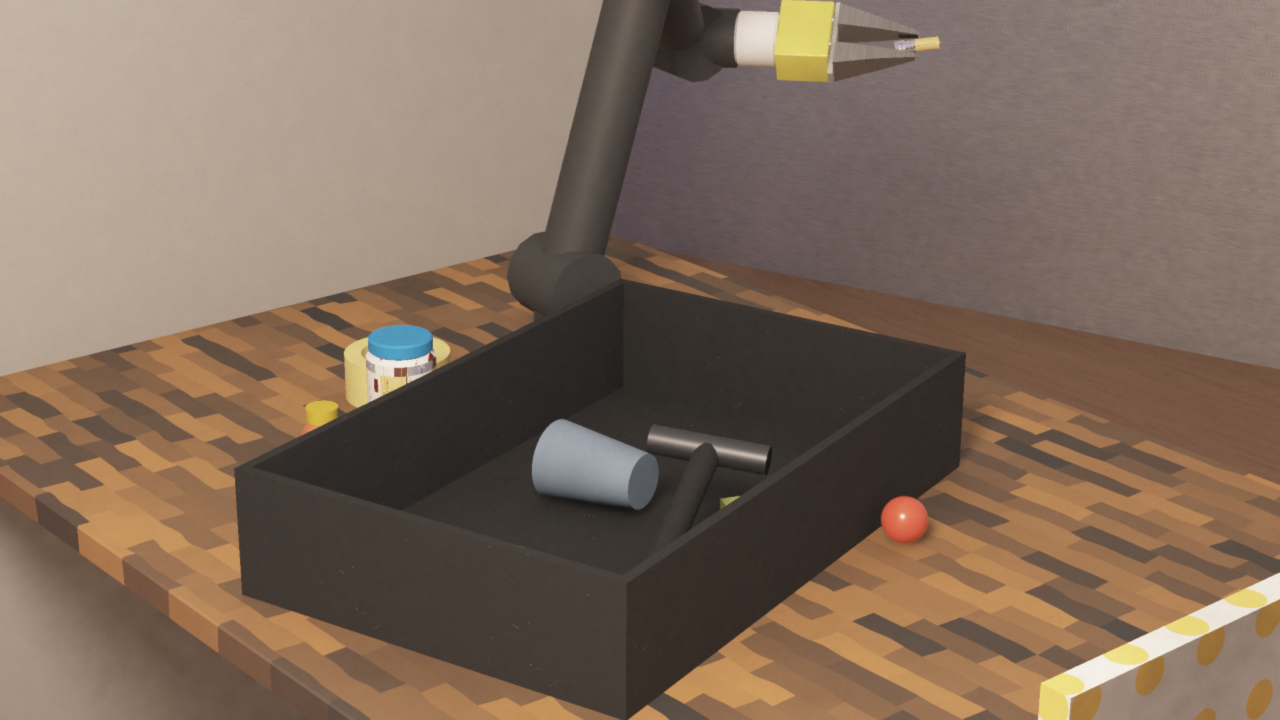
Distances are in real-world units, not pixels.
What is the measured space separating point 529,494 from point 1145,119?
2.428 meters

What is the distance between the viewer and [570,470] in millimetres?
2162

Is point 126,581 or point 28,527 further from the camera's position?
point 28,527

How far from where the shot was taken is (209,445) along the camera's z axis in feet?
7.676

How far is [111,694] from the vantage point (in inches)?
107.24

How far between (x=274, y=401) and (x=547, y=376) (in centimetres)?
30.7

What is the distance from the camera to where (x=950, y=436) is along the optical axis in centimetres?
226.4

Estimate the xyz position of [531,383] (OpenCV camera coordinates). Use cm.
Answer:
(-10.9, 2.4, 233.4)

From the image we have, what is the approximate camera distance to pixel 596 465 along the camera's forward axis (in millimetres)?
2152

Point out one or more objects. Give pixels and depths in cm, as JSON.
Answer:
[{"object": "ball", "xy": [904, 519], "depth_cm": 210.8}]

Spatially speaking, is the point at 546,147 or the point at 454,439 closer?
the point at 454,439

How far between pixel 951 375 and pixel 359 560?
0.629m

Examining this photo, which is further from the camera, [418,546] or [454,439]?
[454,439]

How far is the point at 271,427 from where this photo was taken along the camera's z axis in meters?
2.384

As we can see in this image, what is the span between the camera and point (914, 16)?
14.829 feet

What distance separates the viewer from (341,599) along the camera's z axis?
1963 mm

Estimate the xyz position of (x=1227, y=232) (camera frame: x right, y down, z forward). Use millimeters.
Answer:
(1090, -236, 4321)

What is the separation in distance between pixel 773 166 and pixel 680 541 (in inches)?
117.86
